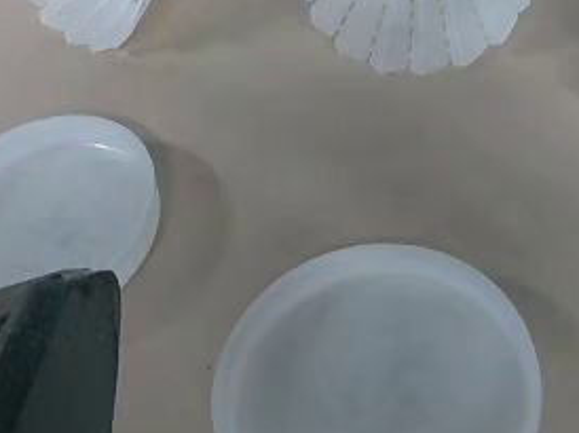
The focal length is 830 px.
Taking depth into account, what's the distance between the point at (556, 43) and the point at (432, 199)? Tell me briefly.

0.060 meters

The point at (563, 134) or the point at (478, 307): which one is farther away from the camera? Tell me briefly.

Farther: the point at (563, 134)

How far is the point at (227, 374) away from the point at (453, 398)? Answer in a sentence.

It's about 0.046 meters.

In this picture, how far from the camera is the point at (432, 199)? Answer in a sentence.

It's about 0.197 meters away.

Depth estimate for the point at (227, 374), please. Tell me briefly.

Looks like 0.173 meters.

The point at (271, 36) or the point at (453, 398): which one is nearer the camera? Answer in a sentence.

The point at (453, 398) is closest.

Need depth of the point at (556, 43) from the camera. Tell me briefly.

0.218 meters or so.

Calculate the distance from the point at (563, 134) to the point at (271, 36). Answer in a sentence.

I'd say 0.089 meters.

